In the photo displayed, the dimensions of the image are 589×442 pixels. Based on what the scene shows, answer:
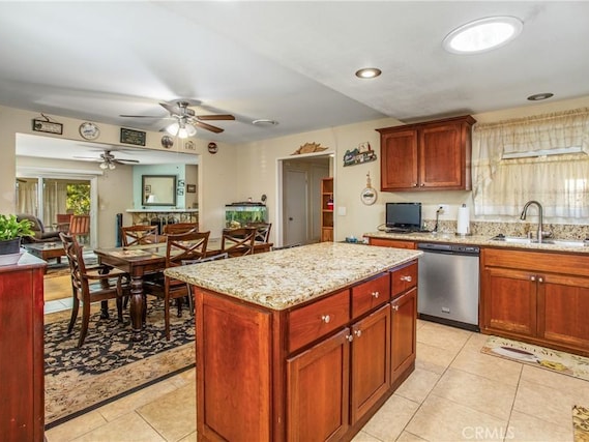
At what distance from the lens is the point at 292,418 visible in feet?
4.14

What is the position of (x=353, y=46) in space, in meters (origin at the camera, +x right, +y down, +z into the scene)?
(0.37, -1.08, 2.00)

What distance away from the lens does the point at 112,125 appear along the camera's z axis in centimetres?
451

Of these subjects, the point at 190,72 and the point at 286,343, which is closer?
the point at 286,343

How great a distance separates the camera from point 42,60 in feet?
8.37

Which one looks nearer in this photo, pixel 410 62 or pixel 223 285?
pixel 223 285

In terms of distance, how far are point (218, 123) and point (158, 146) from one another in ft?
3.80

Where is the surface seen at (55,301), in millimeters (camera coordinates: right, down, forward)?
(-3030, 1024, 4161)

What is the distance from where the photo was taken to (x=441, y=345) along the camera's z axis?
9.20 ft

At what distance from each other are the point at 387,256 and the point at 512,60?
1.60 meters

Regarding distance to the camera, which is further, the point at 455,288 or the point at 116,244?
the point at 116,244

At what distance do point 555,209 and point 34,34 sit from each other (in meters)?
4.44

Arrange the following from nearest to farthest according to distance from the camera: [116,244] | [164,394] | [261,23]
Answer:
1. [261,23]
2. [164,394]
3. [116,244]

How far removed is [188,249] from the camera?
3071mm

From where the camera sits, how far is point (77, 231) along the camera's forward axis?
801cm

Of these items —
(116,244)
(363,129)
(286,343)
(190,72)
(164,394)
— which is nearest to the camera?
(286,343)

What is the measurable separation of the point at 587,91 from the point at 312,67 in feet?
8.15

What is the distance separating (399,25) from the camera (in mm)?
1772

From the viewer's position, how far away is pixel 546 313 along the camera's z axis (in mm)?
2662

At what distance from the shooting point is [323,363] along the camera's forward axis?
1.41 meters

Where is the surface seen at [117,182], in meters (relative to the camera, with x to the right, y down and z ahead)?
(-4.90, -1.06, 9.06)

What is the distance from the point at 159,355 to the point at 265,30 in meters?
2.46

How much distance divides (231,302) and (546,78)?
288cm
